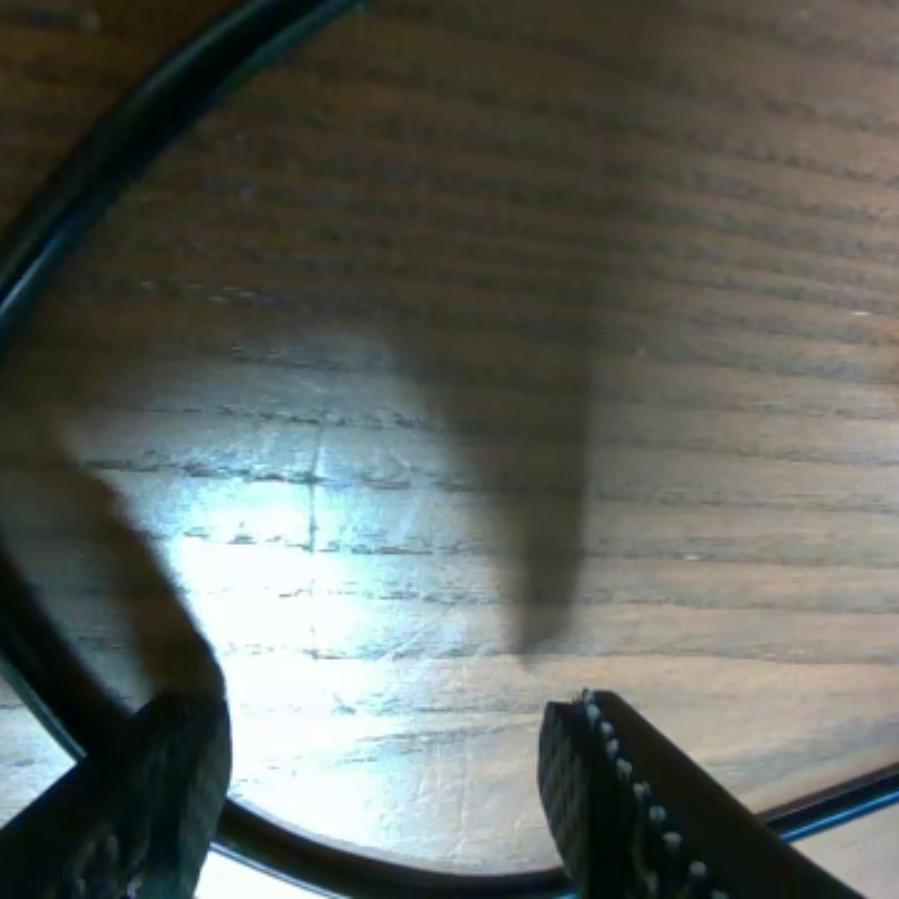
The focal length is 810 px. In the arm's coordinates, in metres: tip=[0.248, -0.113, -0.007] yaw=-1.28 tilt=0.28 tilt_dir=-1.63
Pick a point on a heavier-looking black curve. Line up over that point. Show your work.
Heavier-looking black curve: pixel (118, 161)
Going straight down, the gripper lands at: (365, 694)
Error right in the image ≈ -0.019 m
Error up in the image ≈ 0.065 m
Image right, in the arm's axes = (cos(yaw), sin(yaw)) = (cos(-1.28), sin(-1.28)) = (0.287, -0.958)
Image up, in the arm's axes = (-sin(yaw), cos(yaw)) = (0.958, 0.287)
Move = error right × image right + error up × image up = -0.019 × (0.287, -0.958) + 0.065 × (0.958, 0.287) = (0.057, 0.037) m
Goal = tip + move = (0.248, -0.113) + (0.057, 0.037) = (0.305, -0.076) m
Length of the move = √(0.057² + 0.037²) = 0.068 m
Already lined up (within 0.02 m)? 0.068 ≥ 0.02, so no
